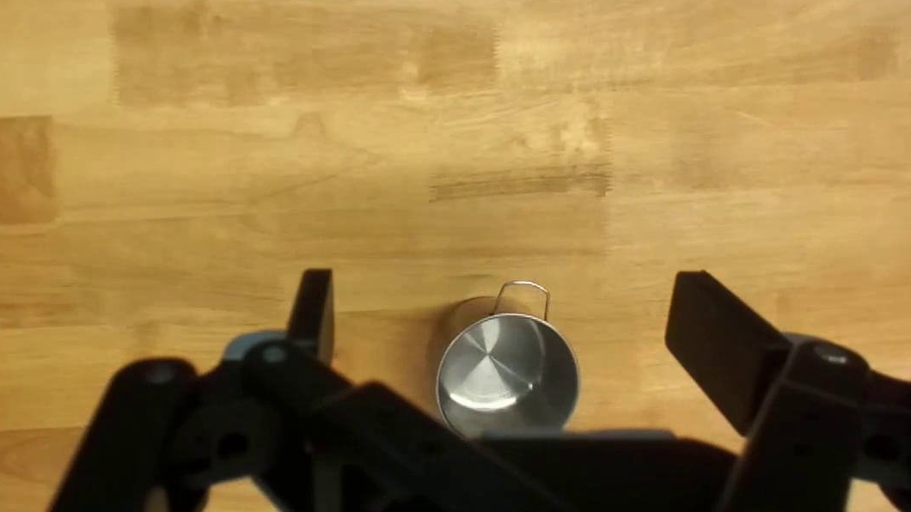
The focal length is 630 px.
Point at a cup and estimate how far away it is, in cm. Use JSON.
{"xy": [501, 372], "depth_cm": 47.2}
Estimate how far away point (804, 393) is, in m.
0.096
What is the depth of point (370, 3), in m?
0.445
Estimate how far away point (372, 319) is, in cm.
46.8
